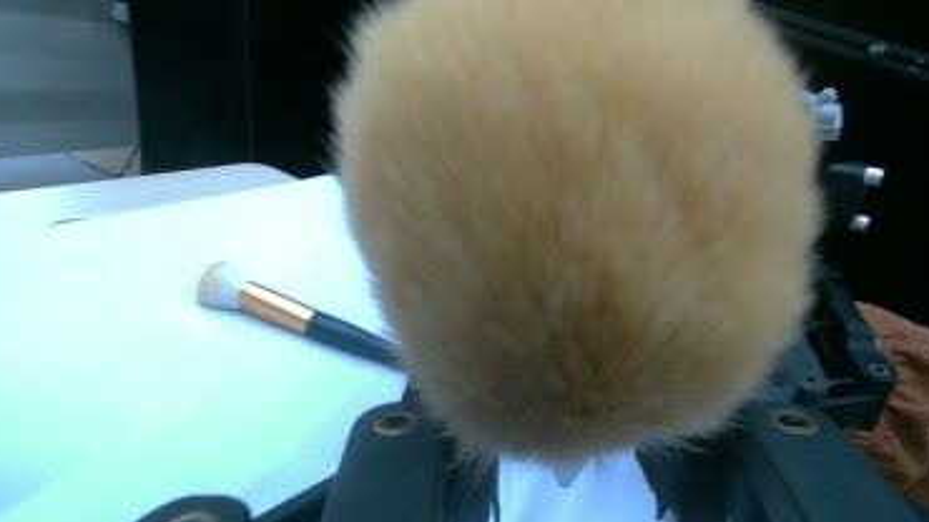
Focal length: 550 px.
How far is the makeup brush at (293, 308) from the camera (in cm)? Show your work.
True size ≈ 11.5 cm
Opposite edges: (203, 279), (384, 338)
Size in the image = sqrt((384 - 203)^2 + (338 - 279)^2) = 190 px
Distance from the camera = focal length * true size / size in the image = 550 * 11.5 / 190 = 33.3 cm
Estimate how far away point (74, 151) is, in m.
1.454
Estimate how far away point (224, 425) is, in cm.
26.2
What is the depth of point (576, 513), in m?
0.281
